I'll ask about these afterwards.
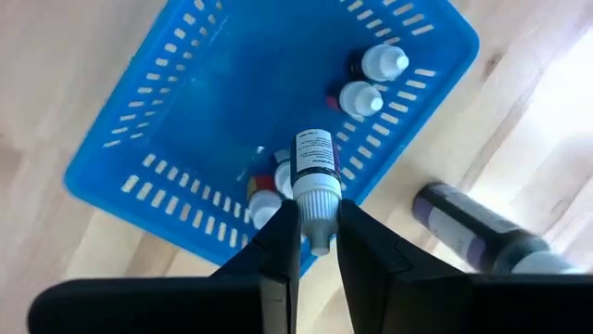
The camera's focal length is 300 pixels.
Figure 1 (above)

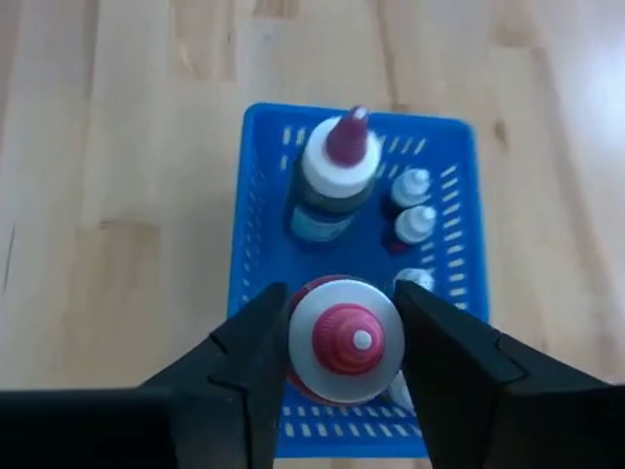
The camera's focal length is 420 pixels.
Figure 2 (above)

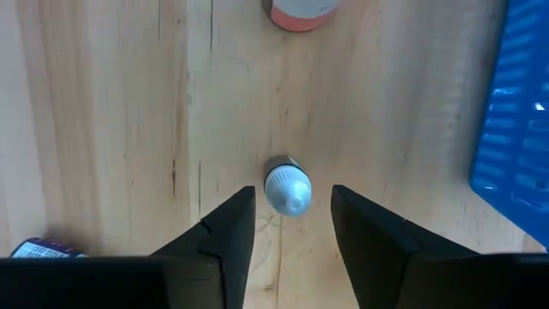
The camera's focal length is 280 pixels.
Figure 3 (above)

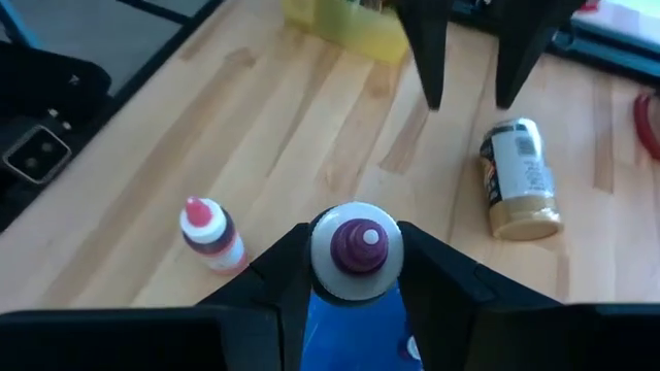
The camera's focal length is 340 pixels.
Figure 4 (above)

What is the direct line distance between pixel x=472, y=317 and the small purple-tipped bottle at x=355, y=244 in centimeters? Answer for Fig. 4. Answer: Just about 3.5 cm.
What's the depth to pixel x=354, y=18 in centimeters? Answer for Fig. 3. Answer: 12.9 cm or so.
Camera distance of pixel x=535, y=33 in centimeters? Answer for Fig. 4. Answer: It's about 19.8 cm away.
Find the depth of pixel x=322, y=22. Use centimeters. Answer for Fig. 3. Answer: Close to 12.4 cm.
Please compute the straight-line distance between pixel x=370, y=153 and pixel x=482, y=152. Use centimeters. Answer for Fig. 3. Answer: About 5.3 cm, straight-line.
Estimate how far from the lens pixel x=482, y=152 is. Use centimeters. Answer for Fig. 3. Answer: About 13.4 cm from the camera.
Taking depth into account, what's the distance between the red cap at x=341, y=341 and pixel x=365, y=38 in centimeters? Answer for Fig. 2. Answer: About 25.4 cm apart.
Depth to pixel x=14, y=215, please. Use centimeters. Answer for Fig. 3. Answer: Close to 13.5 cm.
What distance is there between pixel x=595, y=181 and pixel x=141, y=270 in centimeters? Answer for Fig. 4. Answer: Estimated: 47.8 cm.
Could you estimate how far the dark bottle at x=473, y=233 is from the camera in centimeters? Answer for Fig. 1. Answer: The depth is 16.8 cm.
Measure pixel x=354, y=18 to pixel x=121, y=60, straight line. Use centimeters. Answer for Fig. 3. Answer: Close to 10.9 cm.
